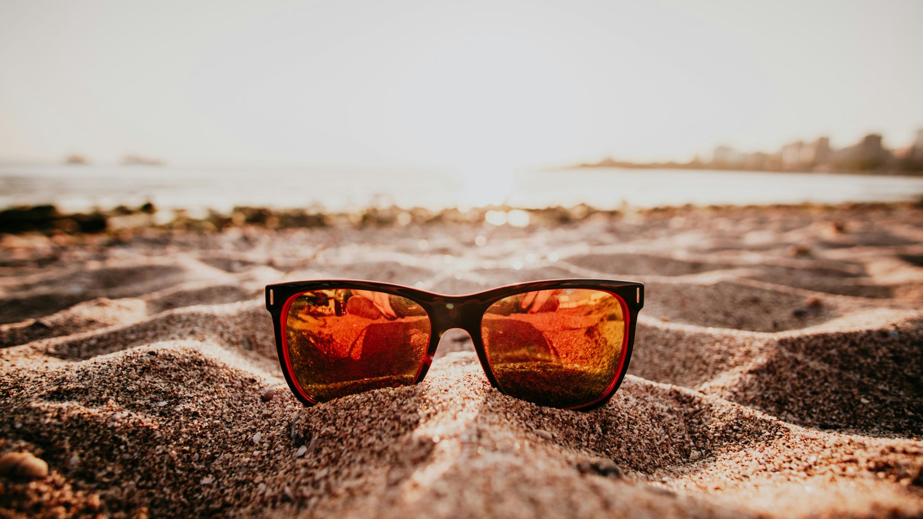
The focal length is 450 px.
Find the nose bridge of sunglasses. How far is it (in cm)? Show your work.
Position in the image: (454, 315)
Edge pixels: (430, 315), (479, 315)
Apparent size = 479 - 430 = 49 px
Real size: about 1.9 cm
Depth = focal length * real size / apparent size = 450 * 1.9 / 49 = 17.4 cm
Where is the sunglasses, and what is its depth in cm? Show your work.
Position in the image: (498, 326)
Edge pixels: (277, 334), (631, 337)
Apparent size = sqrt((631 - 277)^2 + (337 - 334)^2) = 354 px
Real size: about 13.7 cm
Depth = focal length * real size / apparent size = 450 * 13.7 / 354 = 17.4 cm
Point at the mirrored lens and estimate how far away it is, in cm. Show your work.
Position in the image: (355, 341)
Edge pixels: (284, 346), (428, 337)
Apparent size = sqrt((428 - 284)^2 + (346 - 337)^2) = 144 px
Real size: about 5.6 cm
Depth = focal length * real size / apparent size = 450 * 5.6 / 144 = 17.5 cm
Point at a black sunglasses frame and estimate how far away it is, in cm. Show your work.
Position in the image: (457, 318)
Edge pixels: (266, 306), (637, 318)
Apparent size = sqrt((637 - 266)^2 + (318 - 306)^2) = 371 px
Real size: about 14.2 cm
Depth = focal length * real size / apparent size = 450 * 14.2 / 371 = 17.2 cm
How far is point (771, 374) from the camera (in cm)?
20.0
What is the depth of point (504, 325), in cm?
17.5
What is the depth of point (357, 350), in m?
0.174
